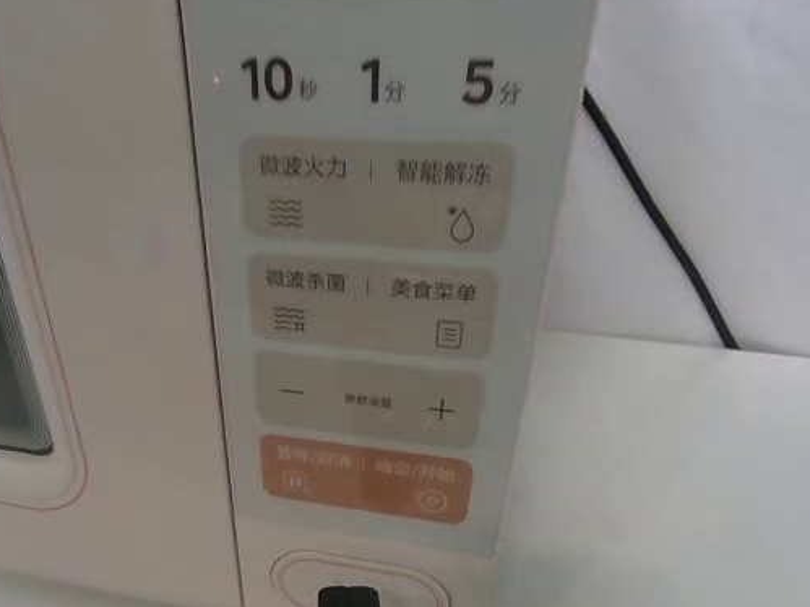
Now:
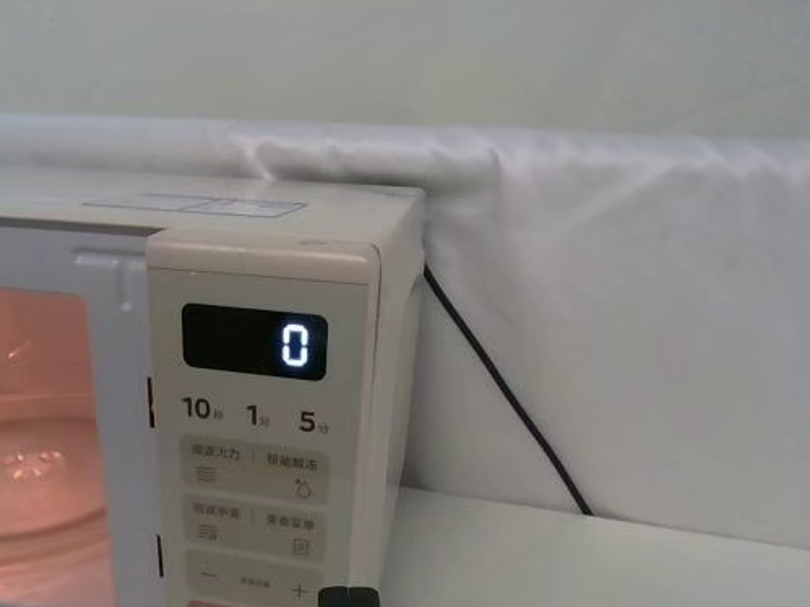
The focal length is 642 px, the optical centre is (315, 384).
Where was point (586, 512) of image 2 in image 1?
[730, 344]
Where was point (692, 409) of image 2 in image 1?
out of view
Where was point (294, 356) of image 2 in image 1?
out of view
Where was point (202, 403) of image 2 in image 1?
[277, 68]
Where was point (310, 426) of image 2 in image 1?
[484, 91]
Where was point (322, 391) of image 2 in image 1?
[513, 8]
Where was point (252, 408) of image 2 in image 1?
[372, 66]
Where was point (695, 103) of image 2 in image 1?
out of view
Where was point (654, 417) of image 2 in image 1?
out of view
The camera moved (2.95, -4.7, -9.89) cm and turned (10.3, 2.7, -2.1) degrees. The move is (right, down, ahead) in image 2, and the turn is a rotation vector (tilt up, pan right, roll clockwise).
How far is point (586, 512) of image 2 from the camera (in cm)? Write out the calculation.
Same point in image 1: (730, 344)
Lens distortion: small
Corrected for the turn = (730, 344) rotated by (-10.3, -2.7, 2.1) degrees = (690, 474)
Parallax in x = 690 - 586 = 104 px
Pixels from centre = 690 - 315 = 375 px
Depth = (focal length * move right - pixels from centre * move ahead) / parallax = (642 * 2.95 - 375 * (-9.89)) / 104 = (1893.9 - (-3708.75)) / 104 = 5602.65 / 104 = 53.9 cm
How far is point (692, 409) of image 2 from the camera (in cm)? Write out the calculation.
Same point in image 1: out of view, so can't triangulate
Depth: about 47.5 cm
